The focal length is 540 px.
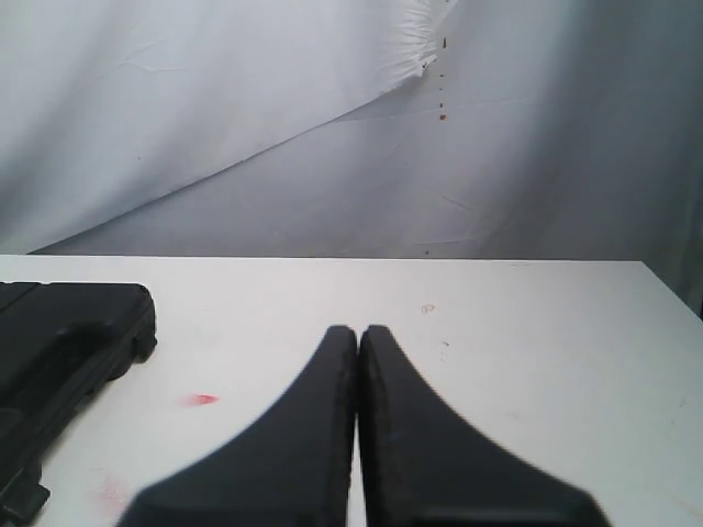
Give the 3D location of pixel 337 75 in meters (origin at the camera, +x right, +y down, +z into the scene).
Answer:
(-0.021, -0.273, 0.892)

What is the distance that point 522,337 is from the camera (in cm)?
54.2

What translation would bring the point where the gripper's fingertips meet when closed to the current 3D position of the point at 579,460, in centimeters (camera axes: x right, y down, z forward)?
(16.4, 12.5, 27.4)

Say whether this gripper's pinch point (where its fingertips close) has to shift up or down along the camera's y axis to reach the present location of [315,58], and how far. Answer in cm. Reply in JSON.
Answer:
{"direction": "up", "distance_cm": 33.0}

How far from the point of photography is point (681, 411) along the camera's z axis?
44.2 cm

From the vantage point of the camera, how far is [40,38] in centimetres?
87.6

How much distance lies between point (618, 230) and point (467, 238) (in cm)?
27.2

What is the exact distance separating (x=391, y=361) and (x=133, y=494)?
34.6 centimetres

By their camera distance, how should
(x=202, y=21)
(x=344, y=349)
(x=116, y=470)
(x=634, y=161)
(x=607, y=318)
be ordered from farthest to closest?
(x=634, y=161)
(x=202, y=21)
(x=607, y=318)
(x=116, y=470)
(x=344, y=349)

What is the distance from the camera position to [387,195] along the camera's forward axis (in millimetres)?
1001

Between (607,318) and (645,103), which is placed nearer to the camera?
(607,318)

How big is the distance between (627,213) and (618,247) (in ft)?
0.228

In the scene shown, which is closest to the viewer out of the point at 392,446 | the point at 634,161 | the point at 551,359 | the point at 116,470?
the point at 392,446

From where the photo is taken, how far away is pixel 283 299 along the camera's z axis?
2.043ft

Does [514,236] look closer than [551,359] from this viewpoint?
No

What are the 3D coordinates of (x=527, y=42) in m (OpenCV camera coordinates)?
(0.284, -0.319, 0.874)

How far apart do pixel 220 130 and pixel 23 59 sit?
0.327 m

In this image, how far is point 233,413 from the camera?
44.4 centimetres

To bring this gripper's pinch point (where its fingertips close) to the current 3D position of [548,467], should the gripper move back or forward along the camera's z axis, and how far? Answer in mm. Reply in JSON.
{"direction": "forward", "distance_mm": 269}

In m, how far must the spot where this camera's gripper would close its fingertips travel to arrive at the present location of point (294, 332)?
0.444

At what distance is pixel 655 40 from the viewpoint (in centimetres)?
85.8

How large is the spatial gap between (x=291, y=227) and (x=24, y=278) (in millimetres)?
467

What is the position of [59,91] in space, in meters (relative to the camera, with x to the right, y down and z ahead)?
(-0.485, -0.250, 0.913)

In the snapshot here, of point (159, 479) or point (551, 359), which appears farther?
point (551, 359)

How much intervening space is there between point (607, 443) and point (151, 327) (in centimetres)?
40.9

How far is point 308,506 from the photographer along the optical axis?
5.2 centimetres

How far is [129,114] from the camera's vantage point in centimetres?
93.1
